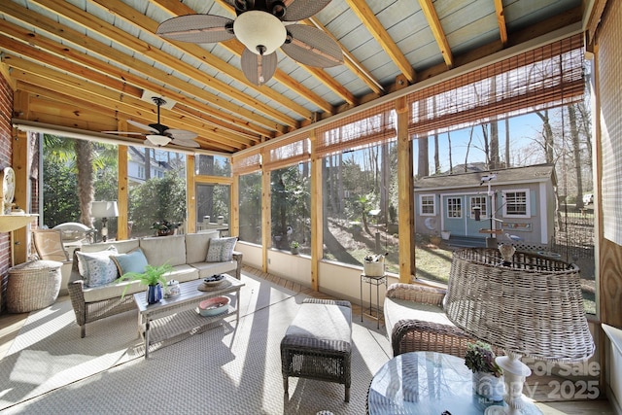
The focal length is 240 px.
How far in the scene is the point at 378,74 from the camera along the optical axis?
2.80m

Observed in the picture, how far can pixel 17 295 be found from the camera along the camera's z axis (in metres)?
3.01

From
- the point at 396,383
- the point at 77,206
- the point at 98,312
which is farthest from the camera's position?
the point at 77,206

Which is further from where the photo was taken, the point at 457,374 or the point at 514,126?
the point at 514,126

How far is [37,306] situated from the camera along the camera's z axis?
3.13 m

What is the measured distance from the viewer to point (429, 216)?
276 centimetres

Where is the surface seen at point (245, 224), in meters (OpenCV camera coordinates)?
(-1.61, 0.43, 5.90)

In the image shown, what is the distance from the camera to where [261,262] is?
17.1 ft

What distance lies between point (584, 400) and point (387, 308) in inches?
56.2

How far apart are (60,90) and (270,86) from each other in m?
3.03

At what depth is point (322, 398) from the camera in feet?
5.79

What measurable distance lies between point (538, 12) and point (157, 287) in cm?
408

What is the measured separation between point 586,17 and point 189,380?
4.00m

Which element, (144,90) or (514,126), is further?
(144,90)

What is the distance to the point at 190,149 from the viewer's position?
531 cm

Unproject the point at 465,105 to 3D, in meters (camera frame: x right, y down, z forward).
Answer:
(1.53, -1.01, 2.38)

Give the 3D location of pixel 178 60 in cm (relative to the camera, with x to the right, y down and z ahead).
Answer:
(-143, -158, 259)

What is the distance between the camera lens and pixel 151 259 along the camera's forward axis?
361 centimetres

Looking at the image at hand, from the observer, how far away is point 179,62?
2600 mm

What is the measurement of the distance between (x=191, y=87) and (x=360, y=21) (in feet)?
7.52

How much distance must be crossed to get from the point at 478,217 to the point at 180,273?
3.77 m

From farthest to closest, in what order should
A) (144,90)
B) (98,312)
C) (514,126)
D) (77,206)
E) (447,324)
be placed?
(77,206) → (144,90) → (98,312) → (514,126) → (447,324)

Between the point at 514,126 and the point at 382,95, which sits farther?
the point at 382,95
